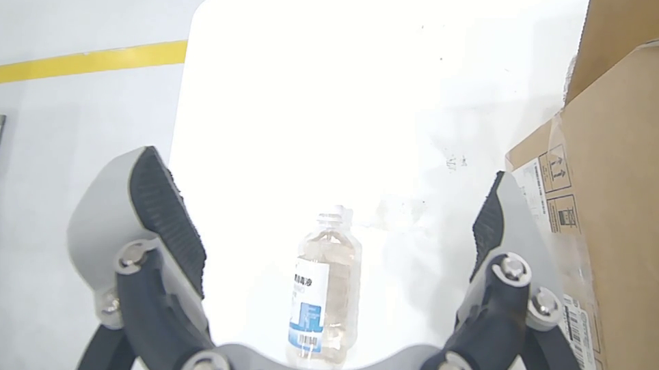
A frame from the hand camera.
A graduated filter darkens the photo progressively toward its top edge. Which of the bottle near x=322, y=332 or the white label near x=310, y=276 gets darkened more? The white label
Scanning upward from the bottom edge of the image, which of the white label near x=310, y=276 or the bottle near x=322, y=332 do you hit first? The bottle
